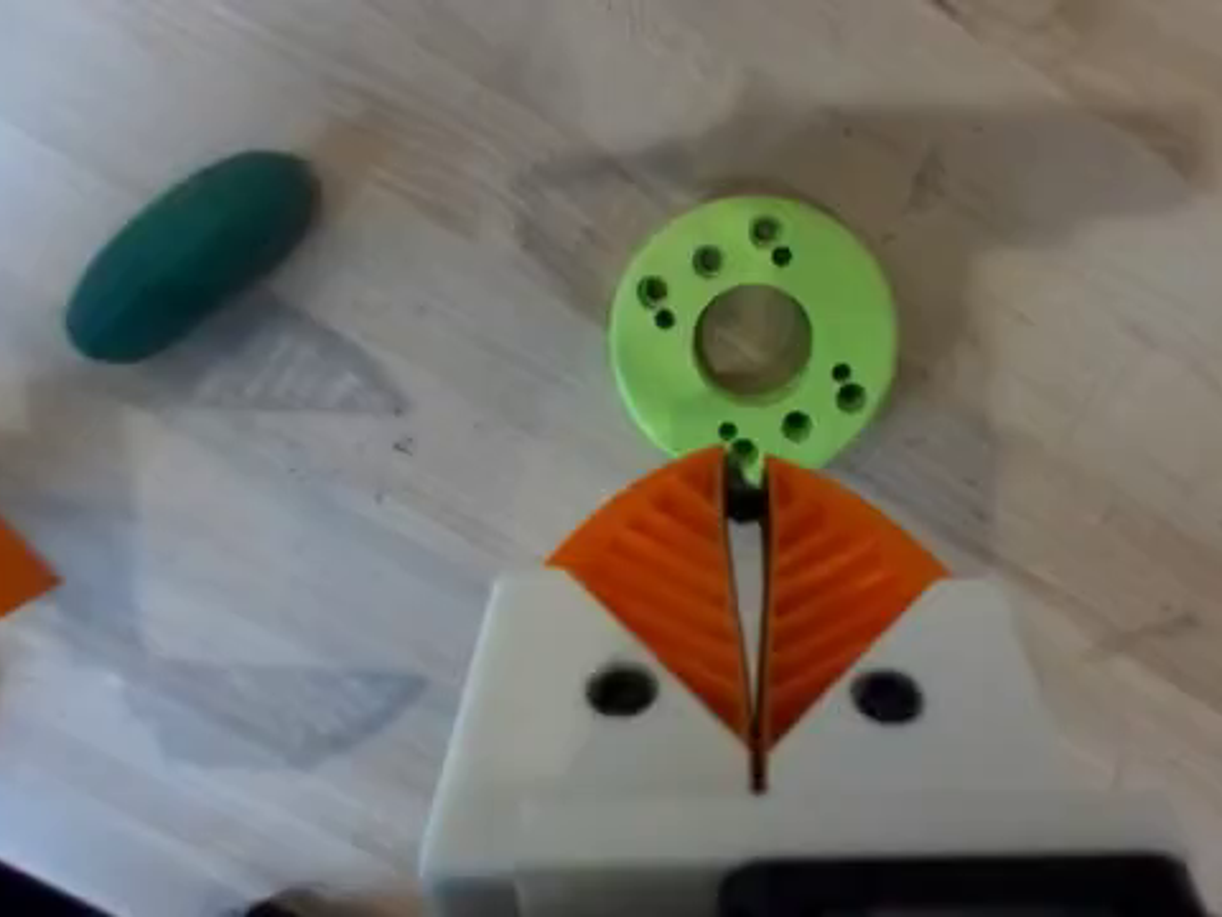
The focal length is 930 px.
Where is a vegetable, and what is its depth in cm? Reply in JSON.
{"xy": [192, 253], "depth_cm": 26.7}
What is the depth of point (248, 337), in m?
0.307
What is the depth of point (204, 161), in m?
0.291
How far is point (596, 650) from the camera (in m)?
0.155
